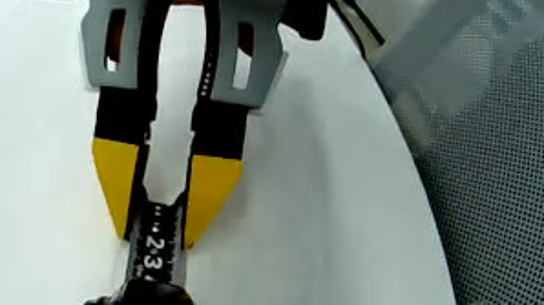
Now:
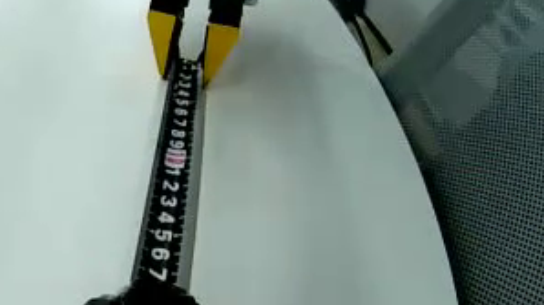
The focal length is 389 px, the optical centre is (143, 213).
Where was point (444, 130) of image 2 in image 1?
[438, 120]
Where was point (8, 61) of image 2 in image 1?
out of view
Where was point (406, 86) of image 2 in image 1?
[398, 76]
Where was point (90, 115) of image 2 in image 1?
[80, 116]
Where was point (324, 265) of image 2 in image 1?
[318, 262]
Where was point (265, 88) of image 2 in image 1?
hidden
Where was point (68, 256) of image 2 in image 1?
[61, 260]
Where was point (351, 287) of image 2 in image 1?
[346, 284]
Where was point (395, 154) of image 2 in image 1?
[389, 147]
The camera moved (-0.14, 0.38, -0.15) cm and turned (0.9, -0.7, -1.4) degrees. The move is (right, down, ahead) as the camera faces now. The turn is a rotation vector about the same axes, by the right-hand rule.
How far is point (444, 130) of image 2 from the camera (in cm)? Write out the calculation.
In image 1: (438, 120)
Lens distortion: too large to triangulate
Estimated depth ≈ 26.1 cm
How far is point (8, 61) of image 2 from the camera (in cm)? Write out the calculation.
In image 1: out of view, so can't triangulate
Estimated depth ≈ 28.1 cm
